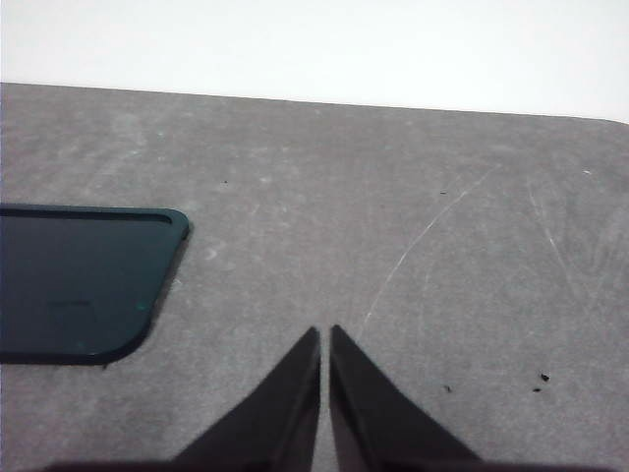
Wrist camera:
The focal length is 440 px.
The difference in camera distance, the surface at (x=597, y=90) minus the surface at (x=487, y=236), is 0.288 meters.
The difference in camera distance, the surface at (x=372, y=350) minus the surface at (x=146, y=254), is -0.061 meters.
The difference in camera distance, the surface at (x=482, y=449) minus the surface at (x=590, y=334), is -0.075 meters.
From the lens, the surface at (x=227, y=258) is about 0.342 meters away.
